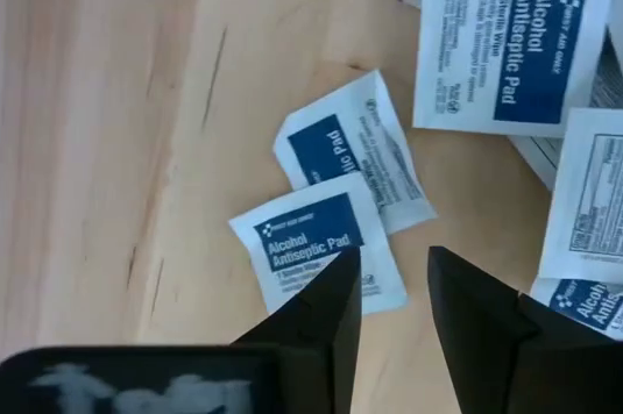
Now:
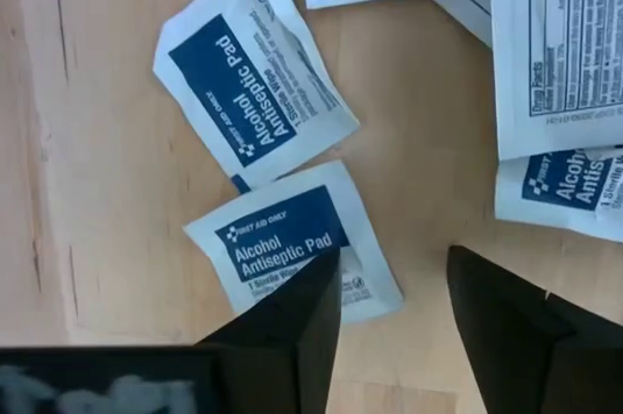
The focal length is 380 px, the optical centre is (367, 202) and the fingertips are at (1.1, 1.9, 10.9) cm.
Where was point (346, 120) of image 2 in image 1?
[424, 209]
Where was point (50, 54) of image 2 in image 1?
[195, 111]
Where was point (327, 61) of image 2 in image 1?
[416, 164]
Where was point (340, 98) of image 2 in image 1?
[423, 192]
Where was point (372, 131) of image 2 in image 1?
[443, 222]
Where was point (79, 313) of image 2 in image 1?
[153, 315]
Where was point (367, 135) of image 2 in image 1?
[438, 224]
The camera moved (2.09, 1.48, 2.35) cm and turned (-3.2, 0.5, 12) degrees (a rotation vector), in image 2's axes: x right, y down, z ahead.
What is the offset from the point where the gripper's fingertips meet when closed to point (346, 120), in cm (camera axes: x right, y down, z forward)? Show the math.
Same point in image 1: (424, 209)
Lens distortion: small
Without the rotation = (424, 209) rotated by (3.2, -0.5, -12) degrees = (419, 176)
Parallax in x = 419 − 346 = 73 px
Pixels from centre = 419 − 367 = 52 px
Depth = (focal length × move right − pixels from centre × move ahead) / parallax = (380 × 2.09 − 52 × 2.35) / 73 = (794.2 − 122.2) / 73 = 672 / 73 = 9.2 cm
Right of the camera = (x − centre x) × depth / focal length = (346 − 367) × 9.2 / 380 = -0.5 cm
Down from the camera = (y − centre y) × depth / focal length = (120 − 202) × 9.2 / 380 = -2.0 cm
Offset = (right, down, depth) − fingertips = (-0.5, -2.0, 9.2) − (1.1, 1.9, 10.9) = (-1.6, -3.9, -1.7) cm
Between the fingers? no
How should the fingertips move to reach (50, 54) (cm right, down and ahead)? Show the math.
Same point in image 1: (195, 111)
Lens distortion: small
Without the rotation = (195, 111) rotated by (3.2, -0.5, -12) degrees = (171, 127)
Parallax in x = 171 − 50 = 121 px
Pixels from centre = 171 − 367 = -196 px
Depth = (focal length × move right − pixels from centre × move ahead) / parallax = (380 × 2.09 − (-196) × 2.35) / 121 = (794.2 − (-460.6)) / 121 = 1254.8 / 121 = 10.4 cm
Right of the camera = (x − centre x) × depth / focal length = (50 − 367) × 10.4 / 380 = -8.7 cm
Down from the camera = (y − centre y) × depth / focal length = (54 − 202) × 10.4 / 380 = -4.1 cm
Offset = (right, down, depth) − fingertips = (-8.7, -4.1, 10.4) − (1.1, 1.9, 10.9) = (-9.8, -6.0, -0.5) cm
Between the fingers? no
